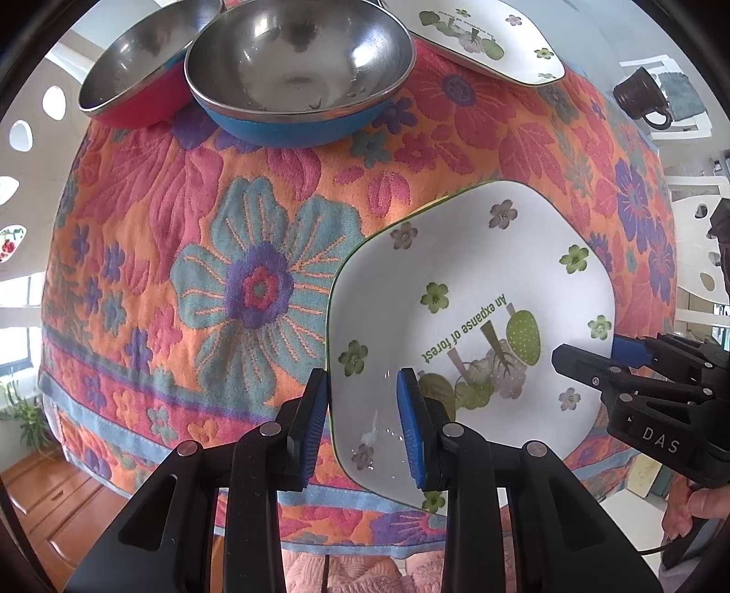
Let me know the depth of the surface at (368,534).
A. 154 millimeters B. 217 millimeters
A.

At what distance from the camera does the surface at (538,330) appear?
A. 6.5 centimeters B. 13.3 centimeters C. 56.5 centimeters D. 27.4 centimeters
B.

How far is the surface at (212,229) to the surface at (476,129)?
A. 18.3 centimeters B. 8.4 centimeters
A.

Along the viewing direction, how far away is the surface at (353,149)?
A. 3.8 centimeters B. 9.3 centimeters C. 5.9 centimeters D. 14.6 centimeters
D.

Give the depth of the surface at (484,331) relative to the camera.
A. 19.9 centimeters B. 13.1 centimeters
B.

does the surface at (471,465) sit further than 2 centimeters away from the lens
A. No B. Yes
B.

